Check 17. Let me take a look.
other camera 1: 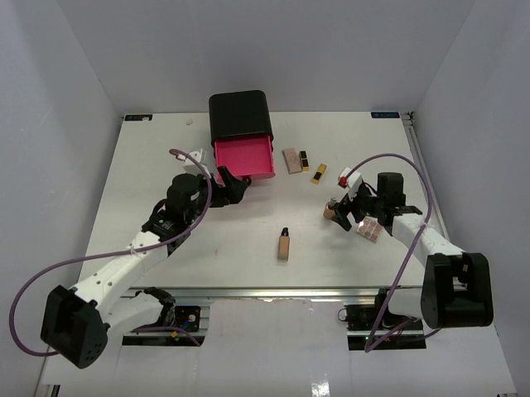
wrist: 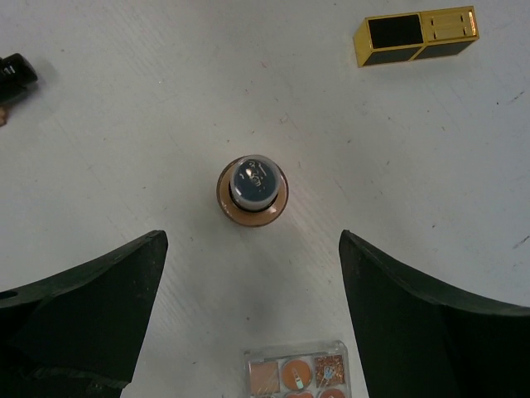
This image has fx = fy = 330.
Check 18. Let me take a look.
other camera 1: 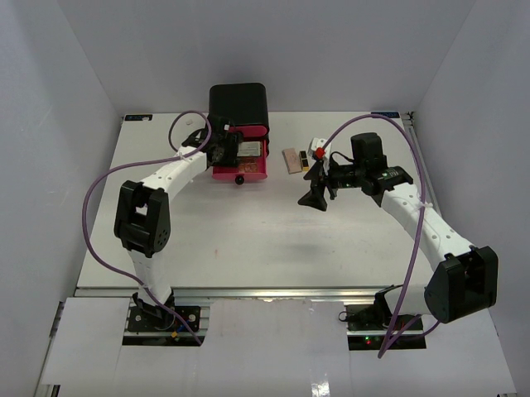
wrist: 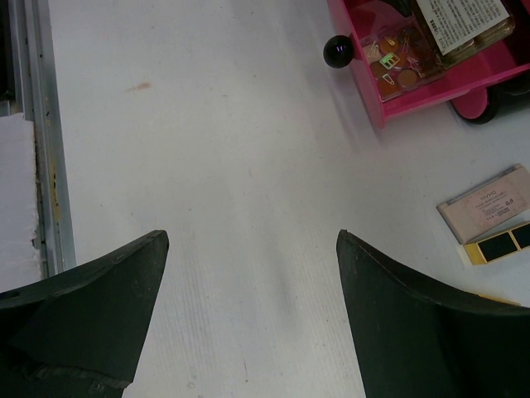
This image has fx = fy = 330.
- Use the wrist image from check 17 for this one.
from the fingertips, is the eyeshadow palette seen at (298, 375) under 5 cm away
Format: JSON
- {"result": false}
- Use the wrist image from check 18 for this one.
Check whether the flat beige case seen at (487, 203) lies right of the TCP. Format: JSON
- {"result": true}
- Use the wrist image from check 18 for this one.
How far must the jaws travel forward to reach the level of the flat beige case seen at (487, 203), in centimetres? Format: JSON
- {"result_cm": 13.4}
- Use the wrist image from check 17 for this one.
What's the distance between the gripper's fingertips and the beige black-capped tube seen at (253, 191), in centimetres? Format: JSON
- {"result_cm": 3.6}
